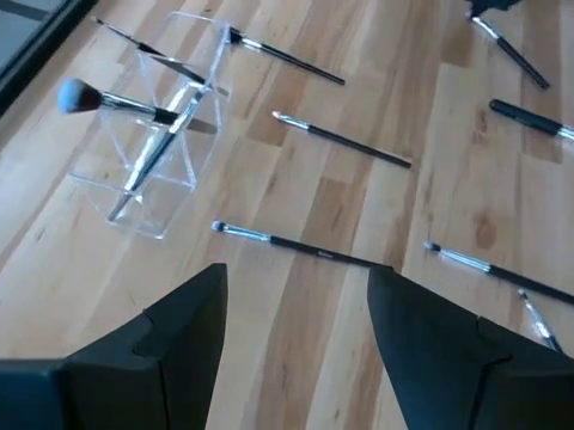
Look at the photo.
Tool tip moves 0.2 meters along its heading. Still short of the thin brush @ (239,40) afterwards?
Yes.
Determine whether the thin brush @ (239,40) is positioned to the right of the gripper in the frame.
No.
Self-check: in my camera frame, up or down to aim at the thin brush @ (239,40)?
Up.
